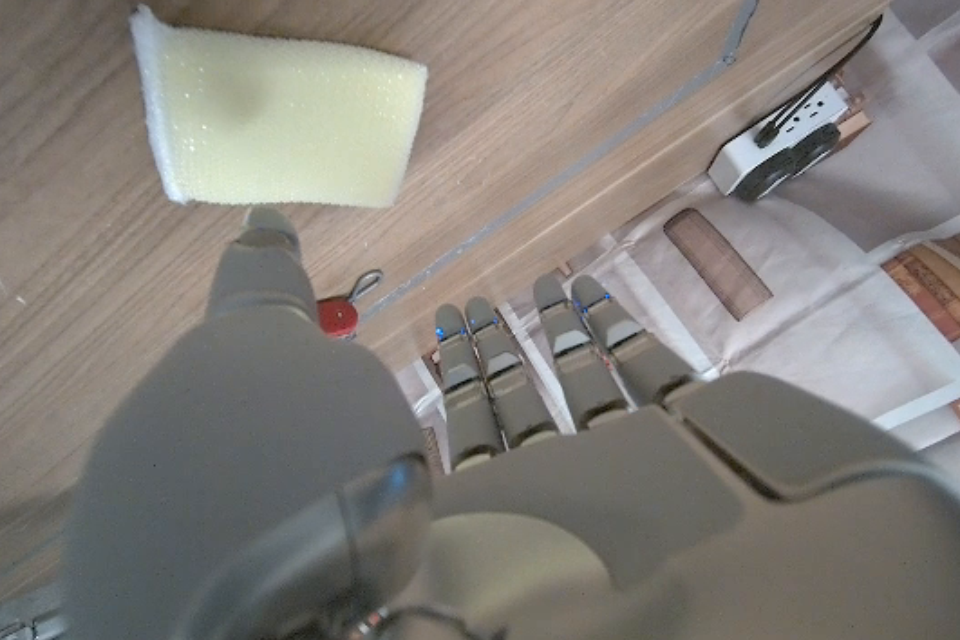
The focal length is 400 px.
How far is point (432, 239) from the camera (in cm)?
35.4
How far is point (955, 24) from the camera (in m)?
0.474
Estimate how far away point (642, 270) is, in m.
0.593
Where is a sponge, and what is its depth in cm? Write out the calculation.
Location: (282, 116)
Edges: (249, 204), (280, 40)
Size in the image = √((280 − 249)² + (204 − 40)²) = 167 px
Physical size ≈ 7.2 cm
Distance from the camera = focal length × physical size ÷ size in the image = 400 × 7.2 ÷ 167 = 17.2 cm
